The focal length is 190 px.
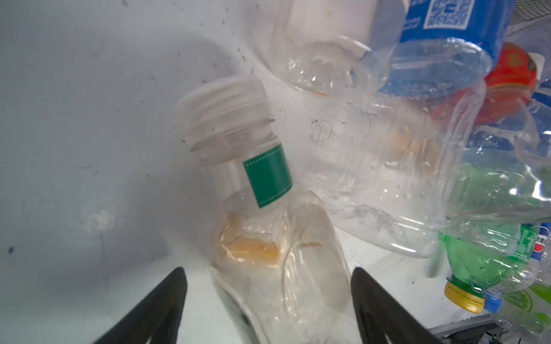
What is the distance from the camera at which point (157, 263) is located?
105mm

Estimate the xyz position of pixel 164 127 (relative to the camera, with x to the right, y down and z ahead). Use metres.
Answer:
(-0.052, -0.019, 0.095)

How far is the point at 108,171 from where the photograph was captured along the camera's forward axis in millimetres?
89

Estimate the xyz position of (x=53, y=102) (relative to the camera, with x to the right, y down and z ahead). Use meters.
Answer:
(-0.087, -0.025, 0.077)

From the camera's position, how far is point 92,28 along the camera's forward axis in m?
0.078

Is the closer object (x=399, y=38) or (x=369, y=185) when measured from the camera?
(x=399, y=38)

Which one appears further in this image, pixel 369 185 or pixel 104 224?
pixel 369 185

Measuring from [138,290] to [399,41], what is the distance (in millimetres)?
181

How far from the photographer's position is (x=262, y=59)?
0.107m

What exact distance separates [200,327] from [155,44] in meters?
0.149

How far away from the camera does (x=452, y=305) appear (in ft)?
0.924

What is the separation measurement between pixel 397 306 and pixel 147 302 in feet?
0.296

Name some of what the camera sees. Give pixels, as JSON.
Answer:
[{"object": "white-capped bottle", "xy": [268, 244]}]

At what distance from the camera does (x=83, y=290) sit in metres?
0.093

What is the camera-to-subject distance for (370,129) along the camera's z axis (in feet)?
0.498

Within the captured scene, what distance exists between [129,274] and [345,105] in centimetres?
16.2

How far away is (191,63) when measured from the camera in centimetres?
9.4

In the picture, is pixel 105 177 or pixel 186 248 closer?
pixel 105 177
